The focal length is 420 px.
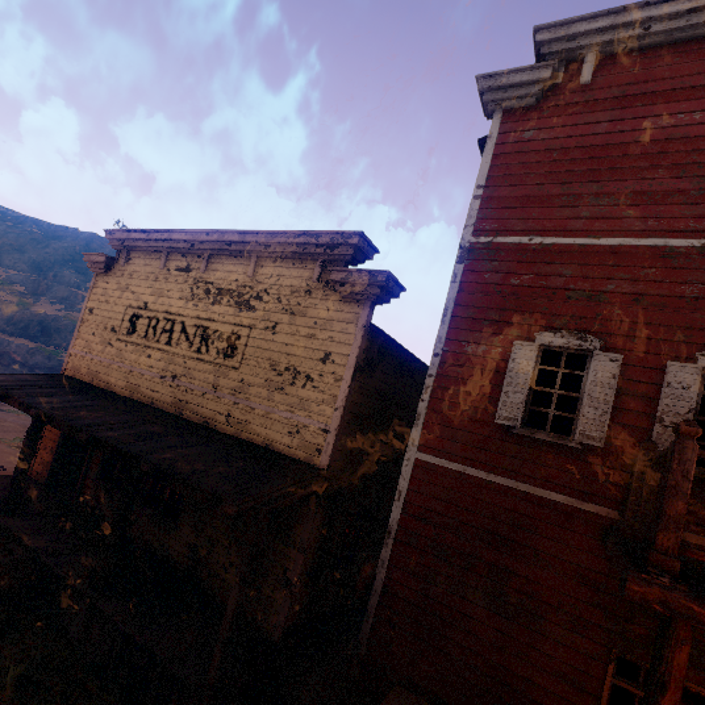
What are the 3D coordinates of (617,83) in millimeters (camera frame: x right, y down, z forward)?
(4349, -4410, 7469)

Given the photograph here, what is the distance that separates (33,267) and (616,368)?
214ft

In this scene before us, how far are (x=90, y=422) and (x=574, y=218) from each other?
9.74 m

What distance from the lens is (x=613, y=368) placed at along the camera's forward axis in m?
6.32

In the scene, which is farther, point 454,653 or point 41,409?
point 41,409

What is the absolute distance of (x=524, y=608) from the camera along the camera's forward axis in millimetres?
6014

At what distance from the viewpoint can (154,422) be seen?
9.06 m

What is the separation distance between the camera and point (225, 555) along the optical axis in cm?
834

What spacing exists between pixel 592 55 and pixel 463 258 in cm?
394

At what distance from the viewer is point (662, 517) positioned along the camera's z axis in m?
3.18

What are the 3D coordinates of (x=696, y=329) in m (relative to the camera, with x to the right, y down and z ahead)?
(4.70, -0.29, 6.08)

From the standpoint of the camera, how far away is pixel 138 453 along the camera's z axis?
23.2ft

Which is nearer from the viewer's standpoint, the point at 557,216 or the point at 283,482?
the point at 283,482

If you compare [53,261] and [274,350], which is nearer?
[274,350]

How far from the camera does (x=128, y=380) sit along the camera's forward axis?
439 inches

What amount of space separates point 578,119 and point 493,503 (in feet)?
21.6

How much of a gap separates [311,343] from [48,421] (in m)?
6.06

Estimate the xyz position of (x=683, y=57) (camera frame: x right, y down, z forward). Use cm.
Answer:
(513, -457, 713)

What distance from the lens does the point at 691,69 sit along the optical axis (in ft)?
23.0

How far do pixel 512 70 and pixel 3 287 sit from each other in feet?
174

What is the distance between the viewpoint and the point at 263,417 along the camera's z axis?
8819mm

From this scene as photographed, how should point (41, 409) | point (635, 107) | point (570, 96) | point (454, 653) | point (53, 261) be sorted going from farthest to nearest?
point (53, 261), point (41, 409), point (570, 96), point (635, 107), point (454, 653)

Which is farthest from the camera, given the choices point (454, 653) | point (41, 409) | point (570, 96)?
point (41, 409)
